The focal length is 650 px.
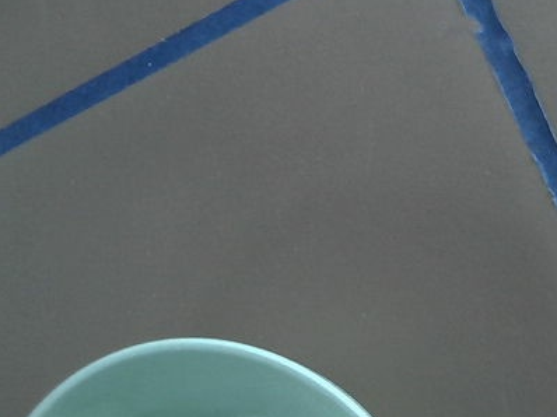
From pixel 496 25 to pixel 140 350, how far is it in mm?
153

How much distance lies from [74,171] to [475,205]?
15.0cm

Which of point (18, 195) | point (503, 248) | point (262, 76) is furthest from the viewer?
point (18, 195)

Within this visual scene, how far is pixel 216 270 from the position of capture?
234mm

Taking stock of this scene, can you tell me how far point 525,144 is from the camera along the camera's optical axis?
20.9cm

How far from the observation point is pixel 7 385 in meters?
0.253

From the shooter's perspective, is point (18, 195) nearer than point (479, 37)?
No

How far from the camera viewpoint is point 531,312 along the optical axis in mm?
202

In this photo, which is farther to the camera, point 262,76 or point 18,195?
point 18,195

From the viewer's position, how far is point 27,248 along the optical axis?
0.842ft

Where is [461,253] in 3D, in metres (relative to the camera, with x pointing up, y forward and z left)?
(-0.015, 0.210, -0.060)

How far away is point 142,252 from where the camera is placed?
0.243 m

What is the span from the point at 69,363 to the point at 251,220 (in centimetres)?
8.9

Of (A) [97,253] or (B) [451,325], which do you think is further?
(A) [97,253]

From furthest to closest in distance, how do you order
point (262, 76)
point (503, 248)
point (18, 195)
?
point (18, 195), point (262, 76), point (503, 248)

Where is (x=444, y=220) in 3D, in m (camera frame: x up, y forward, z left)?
(-0.004, 0.213, -0.055)

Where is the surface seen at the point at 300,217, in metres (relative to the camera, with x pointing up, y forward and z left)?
(-0.003, 0.227, -0.008)

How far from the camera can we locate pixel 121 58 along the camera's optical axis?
0.254 m

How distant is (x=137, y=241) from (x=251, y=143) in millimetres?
56

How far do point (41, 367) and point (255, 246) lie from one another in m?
0.097

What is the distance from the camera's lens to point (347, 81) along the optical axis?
0.747ft

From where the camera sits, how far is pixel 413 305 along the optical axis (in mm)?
213

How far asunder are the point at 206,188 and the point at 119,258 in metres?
0.043
